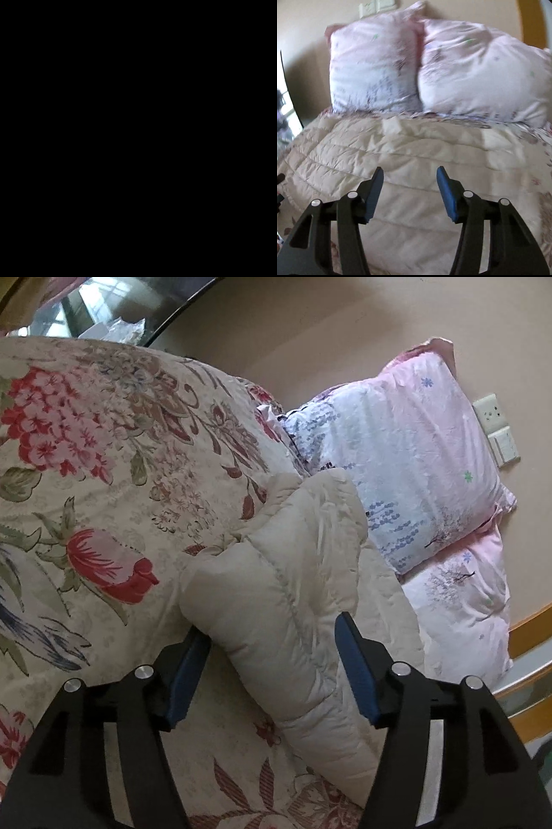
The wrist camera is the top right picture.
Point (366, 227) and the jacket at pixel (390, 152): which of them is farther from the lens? jacket at pixel (390, 152)
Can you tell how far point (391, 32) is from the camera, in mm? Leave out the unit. 324
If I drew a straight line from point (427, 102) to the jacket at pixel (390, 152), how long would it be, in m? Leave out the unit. 0.216
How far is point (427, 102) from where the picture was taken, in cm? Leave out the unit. 40.8
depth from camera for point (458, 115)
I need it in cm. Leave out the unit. 37.9
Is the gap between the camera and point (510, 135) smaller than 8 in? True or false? False
